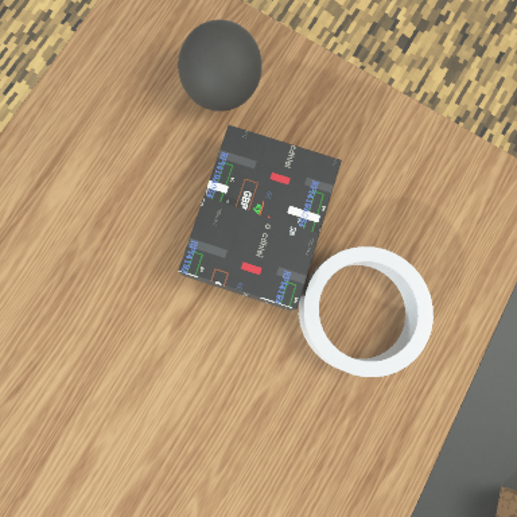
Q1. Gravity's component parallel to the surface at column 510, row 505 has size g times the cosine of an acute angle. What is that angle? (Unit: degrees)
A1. 0 degrees

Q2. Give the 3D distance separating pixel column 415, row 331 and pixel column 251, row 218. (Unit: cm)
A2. 15 cm

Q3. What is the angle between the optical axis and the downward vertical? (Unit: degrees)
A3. 9 degrees

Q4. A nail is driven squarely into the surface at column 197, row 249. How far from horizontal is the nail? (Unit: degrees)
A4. 90 degrees

